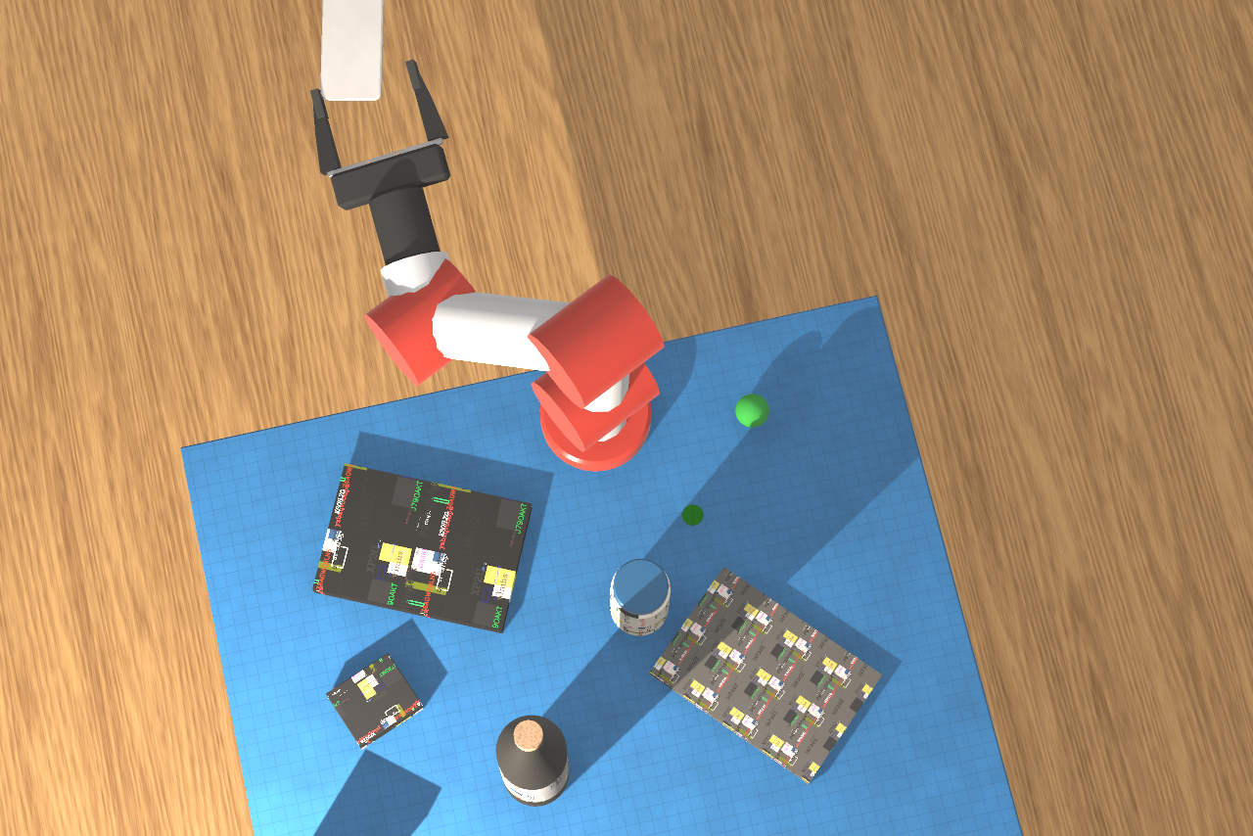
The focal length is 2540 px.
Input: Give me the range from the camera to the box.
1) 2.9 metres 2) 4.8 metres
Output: 1
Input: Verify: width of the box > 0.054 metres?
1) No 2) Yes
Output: 2
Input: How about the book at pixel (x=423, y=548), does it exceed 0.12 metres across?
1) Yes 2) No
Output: 1
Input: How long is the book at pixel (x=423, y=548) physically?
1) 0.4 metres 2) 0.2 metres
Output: 2
